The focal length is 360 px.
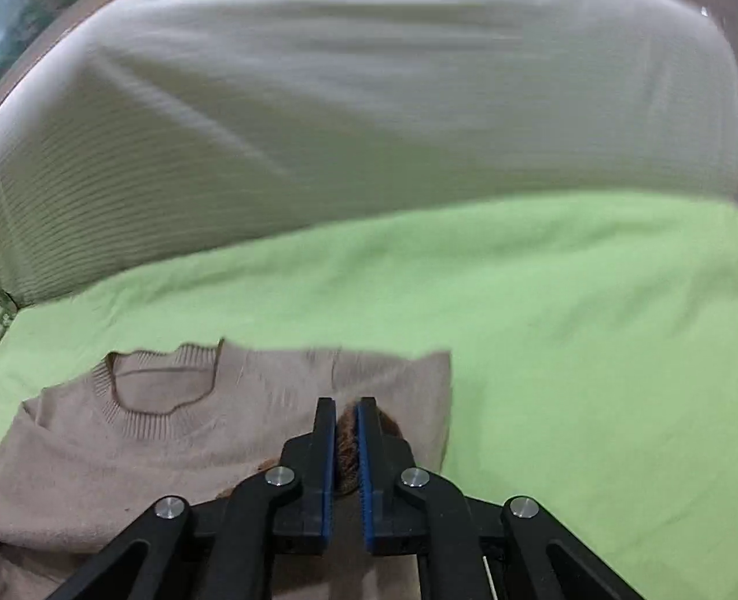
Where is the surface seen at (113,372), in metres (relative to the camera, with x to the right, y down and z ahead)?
(-0.253, 0.070, 0.280)

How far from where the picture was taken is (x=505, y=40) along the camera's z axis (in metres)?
0.26

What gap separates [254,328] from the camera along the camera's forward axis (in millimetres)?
308

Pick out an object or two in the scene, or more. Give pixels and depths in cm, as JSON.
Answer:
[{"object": "big ribbed pale bolster", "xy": [347, 125], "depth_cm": 30.4}]

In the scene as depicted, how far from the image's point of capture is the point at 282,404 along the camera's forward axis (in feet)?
0.70

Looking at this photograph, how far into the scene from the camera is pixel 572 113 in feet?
0.93

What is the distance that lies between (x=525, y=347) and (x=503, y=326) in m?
0.03

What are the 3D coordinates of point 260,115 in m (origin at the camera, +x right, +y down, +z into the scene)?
(-0.099, -0.176, 0.292)

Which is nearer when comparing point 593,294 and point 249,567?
point 249,567

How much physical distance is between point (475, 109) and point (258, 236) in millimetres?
261

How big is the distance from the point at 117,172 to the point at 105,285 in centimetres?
15.9

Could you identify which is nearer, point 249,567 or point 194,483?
point 249,567

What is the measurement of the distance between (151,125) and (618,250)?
18.43 inches

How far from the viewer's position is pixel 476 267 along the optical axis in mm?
306

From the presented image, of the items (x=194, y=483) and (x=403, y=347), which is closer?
(x=194, y=483)

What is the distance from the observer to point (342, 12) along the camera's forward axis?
0.23 meters

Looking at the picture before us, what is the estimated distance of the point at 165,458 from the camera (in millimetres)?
207

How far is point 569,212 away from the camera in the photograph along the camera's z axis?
12.66 inches
